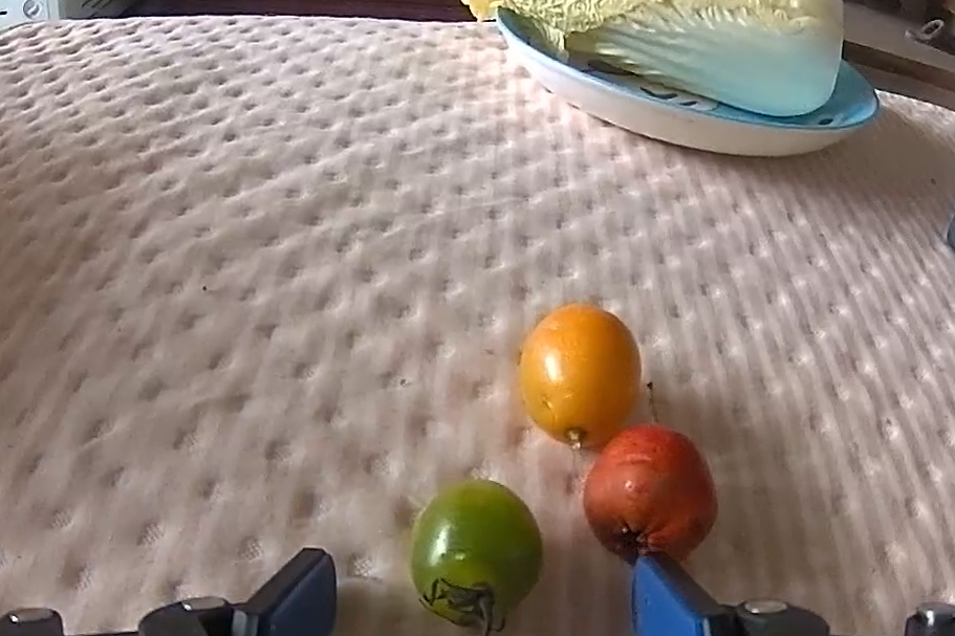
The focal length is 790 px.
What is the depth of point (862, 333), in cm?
25.5
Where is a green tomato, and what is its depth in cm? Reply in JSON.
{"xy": [475, 554], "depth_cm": 15.3}
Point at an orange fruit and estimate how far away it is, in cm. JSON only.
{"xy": [580, 371], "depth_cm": 18.9}
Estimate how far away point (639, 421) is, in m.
0.21
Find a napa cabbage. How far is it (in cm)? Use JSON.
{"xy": [656, 13], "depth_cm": 33.3}
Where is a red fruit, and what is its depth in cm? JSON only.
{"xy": [648, 505], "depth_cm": 16.4}
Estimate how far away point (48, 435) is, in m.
0.19
